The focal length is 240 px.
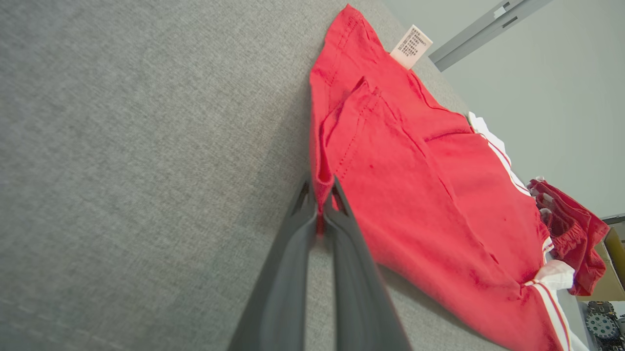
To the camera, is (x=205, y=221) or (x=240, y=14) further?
(x=240, y=14)

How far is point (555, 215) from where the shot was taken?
1.186 ft

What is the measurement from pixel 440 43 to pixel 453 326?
659 mm

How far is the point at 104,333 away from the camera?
0.07 m

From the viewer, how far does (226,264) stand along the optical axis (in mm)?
95

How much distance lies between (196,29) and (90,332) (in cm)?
12.6

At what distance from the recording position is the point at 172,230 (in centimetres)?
8.8

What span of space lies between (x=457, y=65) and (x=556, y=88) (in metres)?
0.25

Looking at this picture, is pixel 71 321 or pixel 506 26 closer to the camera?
pixel 71 321

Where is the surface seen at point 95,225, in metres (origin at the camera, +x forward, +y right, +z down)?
(0.076, -0.071, 0.018)

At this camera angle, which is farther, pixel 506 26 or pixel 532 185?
pixel 506 26

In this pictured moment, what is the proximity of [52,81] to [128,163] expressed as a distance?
0.04 meters

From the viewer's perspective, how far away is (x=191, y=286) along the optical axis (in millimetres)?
87

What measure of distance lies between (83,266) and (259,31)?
13.4 cm

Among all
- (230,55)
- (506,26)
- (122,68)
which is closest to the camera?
(122,68)

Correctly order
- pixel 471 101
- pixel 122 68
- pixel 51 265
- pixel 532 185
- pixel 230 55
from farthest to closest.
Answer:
pixel 471 101 → pixel 532 185 → pixel 230 55 → pixel 122 68 → pixel 51 265

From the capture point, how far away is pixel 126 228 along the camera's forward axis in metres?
0.08

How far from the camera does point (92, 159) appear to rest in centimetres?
7.9

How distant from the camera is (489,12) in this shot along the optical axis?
523 millimetres

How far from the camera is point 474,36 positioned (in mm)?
564

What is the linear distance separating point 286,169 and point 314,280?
55 millimetres

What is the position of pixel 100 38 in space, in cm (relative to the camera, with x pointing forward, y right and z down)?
(8.8, -8.2, -5.1)

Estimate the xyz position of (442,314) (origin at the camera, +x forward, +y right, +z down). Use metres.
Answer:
(0.160, 0.089, 0.099)
